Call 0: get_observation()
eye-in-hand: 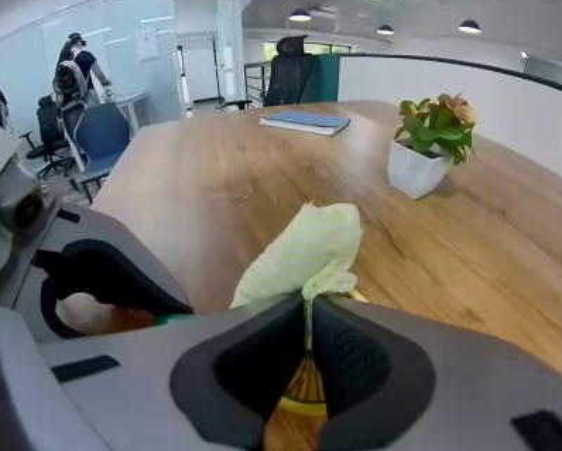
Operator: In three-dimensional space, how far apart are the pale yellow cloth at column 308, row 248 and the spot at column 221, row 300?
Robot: Approximately 10.6 cm
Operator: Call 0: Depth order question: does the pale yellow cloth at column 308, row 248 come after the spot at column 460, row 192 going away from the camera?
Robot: Nope
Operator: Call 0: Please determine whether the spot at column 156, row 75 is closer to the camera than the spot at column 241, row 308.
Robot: Nope
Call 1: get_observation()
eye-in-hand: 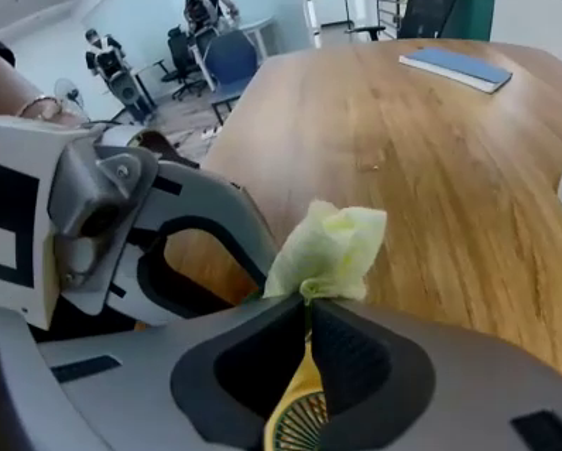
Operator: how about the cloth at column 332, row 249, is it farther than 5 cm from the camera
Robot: Yep
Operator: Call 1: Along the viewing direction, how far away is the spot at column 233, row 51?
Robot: Approximately 137.6 cm
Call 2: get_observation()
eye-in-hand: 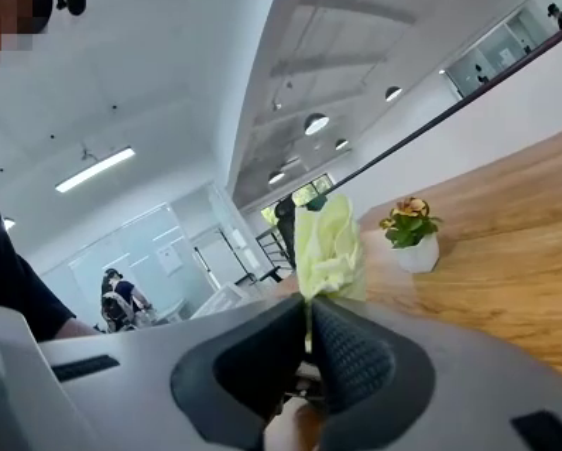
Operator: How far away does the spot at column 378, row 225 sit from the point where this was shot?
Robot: Approximately 80.7 cm
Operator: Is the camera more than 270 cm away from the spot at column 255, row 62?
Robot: Nope
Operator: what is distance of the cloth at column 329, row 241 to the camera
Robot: Approximately 11.7 cm
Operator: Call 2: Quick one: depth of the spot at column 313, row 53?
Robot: Approximately 321.7 cm
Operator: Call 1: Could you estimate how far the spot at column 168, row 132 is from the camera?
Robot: Approximately 251.0 cm
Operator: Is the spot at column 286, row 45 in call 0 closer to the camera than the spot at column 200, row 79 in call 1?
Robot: Yep
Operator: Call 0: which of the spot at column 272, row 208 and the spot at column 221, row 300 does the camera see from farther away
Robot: The spot at column 272, row 208
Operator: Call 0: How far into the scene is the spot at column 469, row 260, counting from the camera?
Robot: Approximately 17.7 cm
